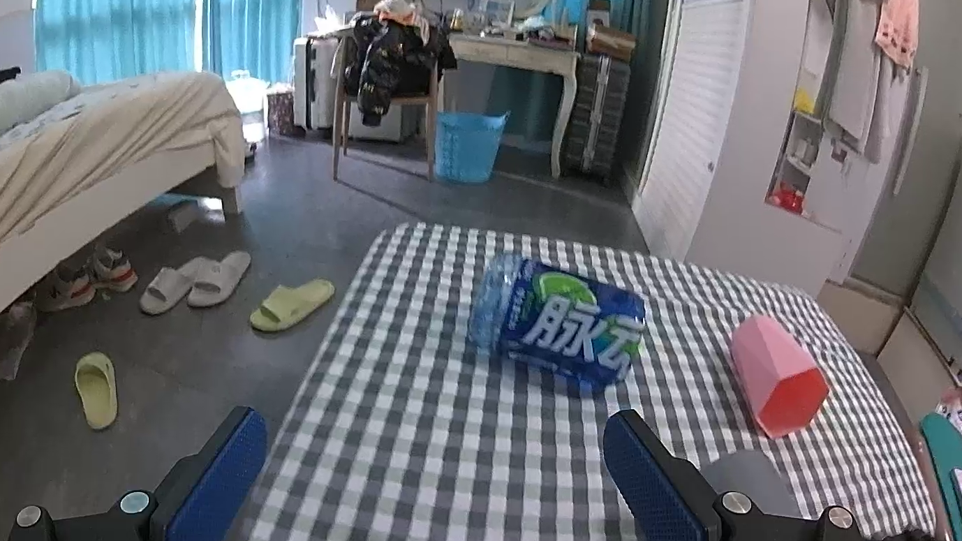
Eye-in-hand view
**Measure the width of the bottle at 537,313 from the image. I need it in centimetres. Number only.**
6.6

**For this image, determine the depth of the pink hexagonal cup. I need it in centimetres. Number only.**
22.1

